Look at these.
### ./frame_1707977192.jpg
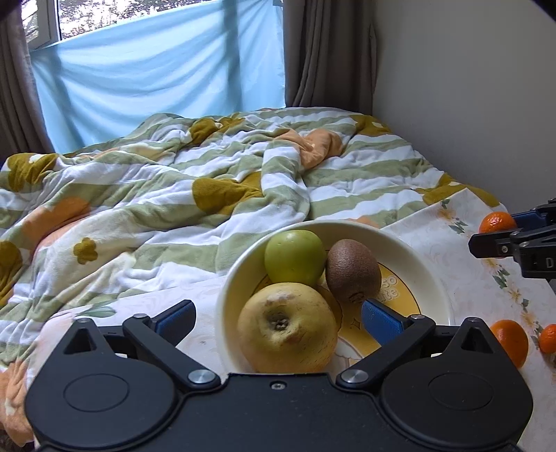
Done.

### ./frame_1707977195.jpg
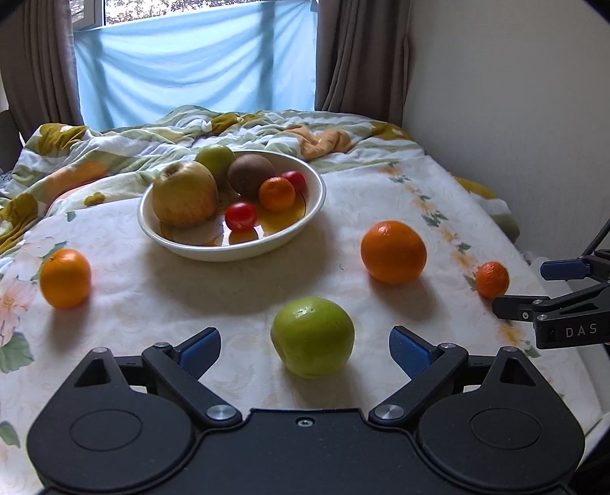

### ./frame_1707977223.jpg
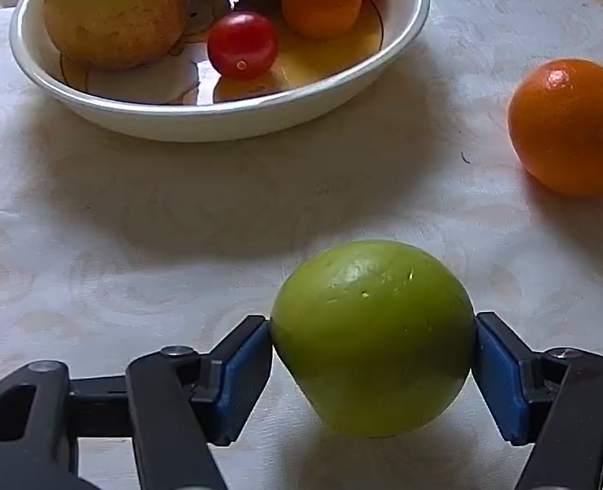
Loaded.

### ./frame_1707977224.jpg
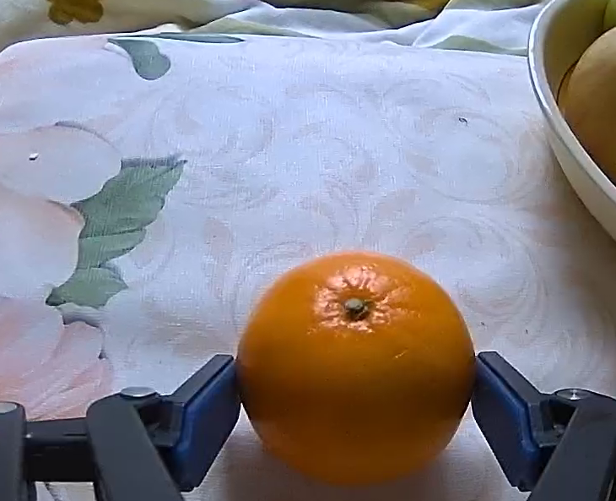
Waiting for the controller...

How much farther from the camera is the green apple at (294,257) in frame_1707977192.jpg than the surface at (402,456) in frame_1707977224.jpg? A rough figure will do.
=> 8 cm
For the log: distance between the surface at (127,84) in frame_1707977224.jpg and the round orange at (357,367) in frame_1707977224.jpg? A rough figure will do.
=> 18 cm
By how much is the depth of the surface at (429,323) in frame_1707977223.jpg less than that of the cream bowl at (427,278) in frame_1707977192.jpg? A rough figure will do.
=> 9 cm
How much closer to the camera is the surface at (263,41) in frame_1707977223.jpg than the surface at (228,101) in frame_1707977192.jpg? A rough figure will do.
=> 96 cm
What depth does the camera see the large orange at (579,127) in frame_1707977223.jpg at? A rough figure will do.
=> 20 cm
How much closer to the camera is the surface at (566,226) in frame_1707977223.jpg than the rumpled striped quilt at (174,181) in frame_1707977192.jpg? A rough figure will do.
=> 39 cm
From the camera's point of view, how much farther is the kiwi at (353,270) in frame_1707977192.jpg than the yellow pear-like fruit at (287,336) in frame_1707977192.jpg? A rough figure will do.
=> 5 cm
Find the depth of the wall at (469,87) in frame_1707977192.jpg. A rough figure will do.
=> 58 cm
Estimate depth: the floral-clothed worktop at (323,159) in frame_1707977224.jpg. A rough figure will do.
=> 23 cm
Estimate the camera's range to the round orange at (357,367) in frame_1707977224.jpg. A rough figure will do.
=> 12 cm
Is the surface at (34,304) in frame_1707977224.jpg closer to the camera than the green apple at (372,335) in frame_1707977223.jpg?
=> Nope
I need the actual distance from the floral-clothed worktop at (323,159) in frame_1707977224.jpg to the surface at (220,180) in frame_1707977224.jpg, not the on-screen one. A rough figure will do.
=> 4 cm
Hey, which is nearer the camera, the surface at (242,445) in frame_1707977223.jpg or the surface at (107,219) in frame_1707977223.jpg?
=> The surface at (242,445) in frame_1707977223.jpg
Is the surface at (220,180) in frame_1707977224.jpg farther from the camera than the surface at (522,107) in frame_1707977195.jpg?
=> Nope
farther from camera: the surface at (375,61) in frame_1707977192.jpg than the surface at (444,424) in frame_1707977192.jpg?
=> Yep
